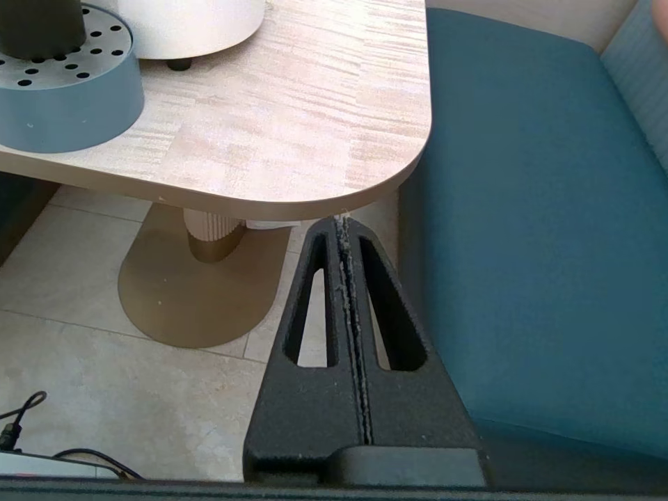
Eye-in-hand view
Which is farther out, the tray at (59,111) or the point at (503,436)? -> the point at (503,436)
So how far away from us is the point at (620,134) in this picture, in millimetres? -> 987 mm
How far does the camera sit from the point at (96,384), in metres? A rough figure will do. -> 0.89 m
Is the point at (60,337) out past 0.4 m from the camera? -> yes
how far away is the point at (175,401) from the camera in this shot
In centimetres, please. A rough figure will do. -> 90 cm
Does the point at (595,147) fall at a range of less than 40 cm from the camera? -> no
